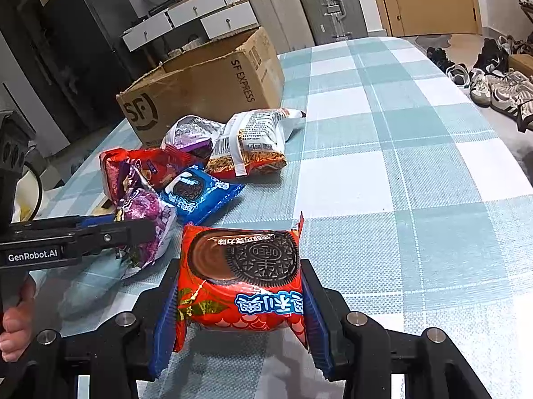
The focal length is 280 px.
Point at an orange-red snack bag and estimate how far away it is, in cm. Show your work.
Pixel: (240, 278)
Endpoints: (177, 288), (300, 283)
Size in pixels = sqrt((300 - 177)**2 + (288 - 283)**2) = 123 px
Real size ~ 4.5 cm
Depth = focal length * real size / size in pixels = 280 * 4.5 / 123 = 10.2 cm
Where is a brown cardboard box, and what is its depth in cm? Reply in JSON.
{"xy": [220, 79], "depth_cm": 29.7}
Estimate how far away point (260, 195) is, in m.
0.250
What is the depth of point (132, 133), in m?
0.569
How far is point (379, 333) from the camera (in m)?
0.063
